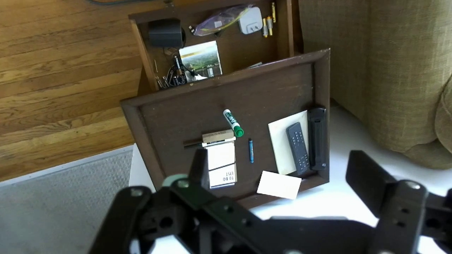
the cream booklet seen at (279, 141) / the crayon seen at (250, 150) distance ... 8.5 cm
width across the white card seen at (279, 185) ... 7.2 cm
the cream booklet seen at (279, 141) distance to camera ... 72.9 cm
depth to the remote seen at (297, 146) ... 71.8 cm
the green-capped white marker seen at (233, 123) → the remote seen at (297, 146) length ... 23.3 cm
